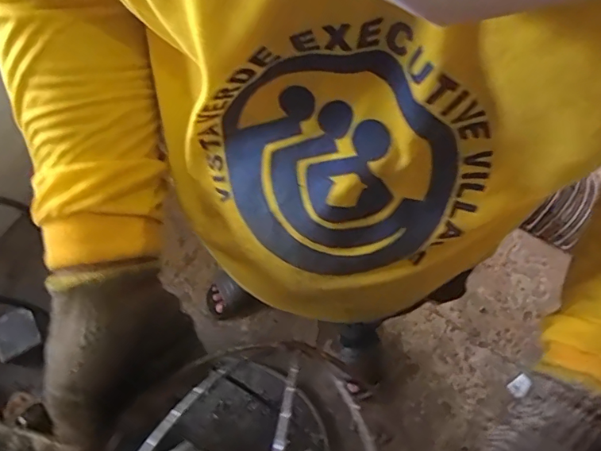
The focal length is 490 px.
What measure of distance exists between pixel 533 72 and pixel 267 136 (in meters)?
0.13

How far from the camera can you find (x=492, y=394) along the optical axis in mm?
1211

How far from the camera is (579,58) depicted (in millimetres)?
180

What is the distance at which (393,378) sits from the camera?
1221 millimetres

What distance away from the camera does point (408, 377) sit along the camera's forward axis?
1.23 m

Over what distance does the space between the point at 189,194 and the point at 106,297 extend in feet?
0.30

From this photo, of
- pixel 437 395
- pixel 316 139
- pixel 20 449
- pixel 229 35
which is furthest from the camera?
pixel 437 395

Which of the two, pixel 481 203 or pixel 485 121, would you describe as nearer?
pixel 485 121

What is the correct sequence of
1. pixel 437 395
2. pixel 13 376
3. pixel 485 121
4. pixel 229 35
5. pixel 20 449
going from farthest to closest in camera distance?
pixel 437 395
pixel 13 376
pixel 20 449
pixel 485 121
pixel 229 35

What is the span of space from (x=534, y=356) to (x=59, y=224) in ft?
4.03

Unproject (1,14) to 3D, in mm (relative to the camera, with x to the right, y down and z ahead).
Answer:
(-183, -129, 291)

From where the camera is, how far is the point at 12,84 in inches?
12.02

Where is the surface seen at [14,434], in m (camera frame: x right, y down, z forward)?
(-0.203, 0.149, 0.339)

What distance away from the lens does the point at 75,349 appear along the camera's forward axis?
28.9cm

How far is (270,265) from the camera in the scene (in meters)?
0.32

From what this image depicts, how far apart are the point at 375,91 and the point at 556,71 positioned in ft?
0.24

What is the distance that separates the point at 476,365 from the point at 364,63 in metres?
1.17

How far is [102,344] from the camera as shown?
0.29 m

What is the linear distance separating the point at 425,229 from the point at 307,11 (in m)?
0.14

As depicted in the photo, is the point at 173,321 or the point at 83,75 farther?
the point at 173,321

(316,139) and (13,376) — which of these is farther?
(13,376)

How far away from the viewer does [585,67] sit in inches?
7.19

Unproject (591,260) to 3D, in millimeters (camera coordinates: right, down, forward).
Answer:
(194, 23, 337)
